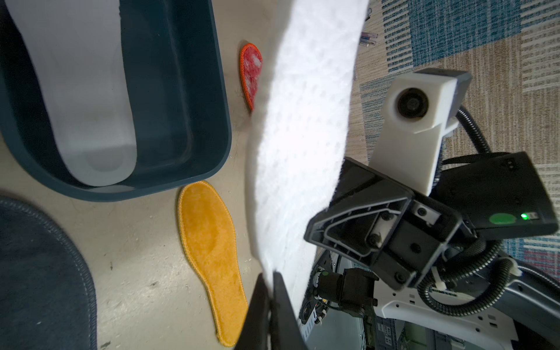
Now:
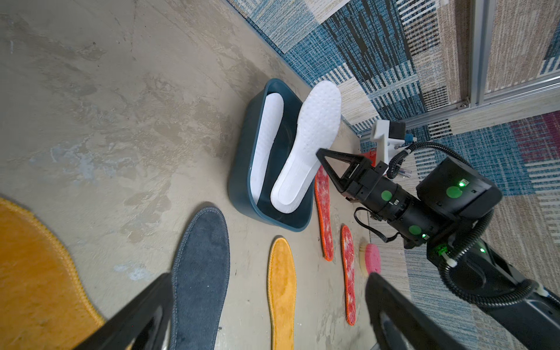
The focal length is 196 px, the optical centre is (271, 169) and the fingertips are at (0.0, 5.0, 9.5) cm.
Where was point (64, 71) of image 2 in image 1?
out of view
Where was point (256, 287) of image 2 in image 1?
[163, 261]
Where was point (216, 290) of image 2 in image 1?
[67, 315]
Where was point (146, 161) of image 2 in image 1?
out of view
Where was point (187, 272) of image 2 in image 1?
out of view
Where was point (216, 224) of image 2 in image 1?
[10, 226]
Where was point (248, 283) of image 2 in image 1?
[144, 266]
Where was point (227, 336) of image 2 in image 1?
[125, 344]
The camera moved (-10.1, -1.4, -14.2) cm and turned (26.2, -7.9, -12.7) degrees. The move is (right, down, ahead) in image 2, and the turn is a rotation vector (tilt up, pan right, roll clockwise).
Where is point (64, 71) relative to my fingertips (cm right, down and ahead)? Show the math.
Same point in image 1: out of view, so can't triangulate
Depth by eye ≈ 19.5 cm
Right of the camera ≈ -20.6 cm
Down from the camera ≈ -9.2 cm
From the fingertips = (right, down, depth) - fingertips = (-20.6, -9.2, 19.5) - (0.0, 5.0, 9.5) = (-20.6, -14.2, 10.0) cm
If I closed now, would that point be between the fingertips? no
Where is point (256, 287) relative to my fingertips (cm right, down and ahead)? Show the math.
Same point in image 1: (163, 261)
Lens distortion: small
Corrected for the turn = (163, 261) rotated by (-26.2, 7.9, 12.7) degrees = (131, 358)
Shift in x = 131 - 256 = -125 px
Pixels from centre = 131 - 271 = -140 px
Depth = (focal length * move right - pixels from centre * move ahead) / shift = (196 * (-10.1) - (-140) * (-14.2)) / (-125) = (-1979.6 - 1988) / (-125) = -3967.6 / (-125) = 31.7 cm
Right of the camera ≈ -2.4 cm
Down from the camera ≈ 17.8 cm
From the fingertips = (right, down, depth) - fingertips = (-2.4, 17.8, 31.7) - (0.0, 5.0, 9.5) = (-2.4, 12.8, 22.2) cm
If I closed now, would that point be between the fingertips? no
